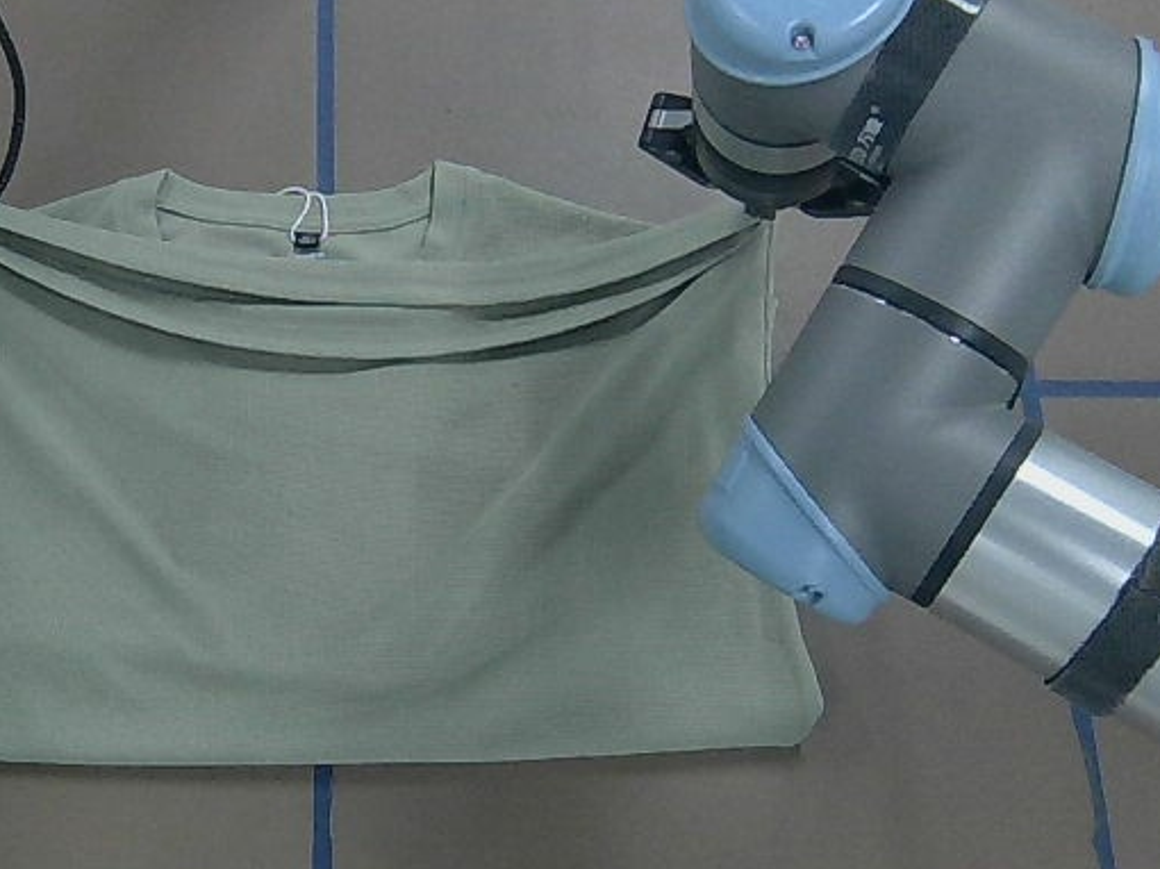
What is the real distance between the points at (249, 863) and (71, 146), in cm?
44.6
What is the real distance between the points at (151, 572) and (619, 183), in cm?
36.8
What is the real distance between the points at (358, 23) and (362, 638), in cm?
40.4
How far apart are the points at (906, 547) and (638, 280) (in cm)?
37.2
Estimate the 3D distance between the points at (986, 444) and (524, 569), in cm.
33.3
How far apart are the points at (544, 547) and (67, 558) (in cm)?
25.2
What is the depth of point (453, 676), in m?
0.82
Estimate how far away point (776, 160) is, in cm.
65.4
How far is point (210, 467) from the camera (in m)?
0.87
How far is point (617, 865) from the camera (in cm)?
80.6
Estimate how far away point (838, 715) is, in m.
0.83
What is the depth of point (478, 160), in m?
0.95
